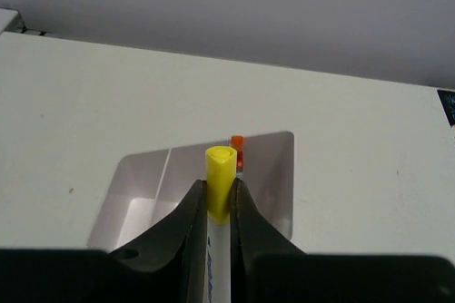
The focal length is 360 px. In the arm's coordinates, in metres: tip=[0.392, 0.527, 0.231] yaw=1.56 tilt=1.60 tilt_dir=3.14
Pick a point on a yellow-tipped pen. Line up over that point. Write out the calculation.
Yellow-tipped pen: at (220, 167)
Spot straight below the gripper: (221, 189)
Offset right in the image ~ -0.001 m
Offset up in the image ~ 0.000 m
Image right, in the arm's axes = (cos(yaw), sin(yaw)) = (cos(1.56), sin(1.56)) = (0.011, 1.000)
Image up, in the arm's axes = (-sin(yaw), cos(yaw)) = (-1.000, 0.011)
Move = offset right * image right + offset up * image up = -0.001 * (0.011, 1.000) + 0.000 * (-1.000, 0.011) = (0.000, -0.001) m
Target = tip + move = (0.392, 0.527) + (0.000, -0.001) = (0.392, 0.526) m
Length of the move = sqrt(0.000**2 + (-0.001)**2) = 0.001 m
Lined up to begin with (within 0.02 m)? 0.001 < 0.02, so yes
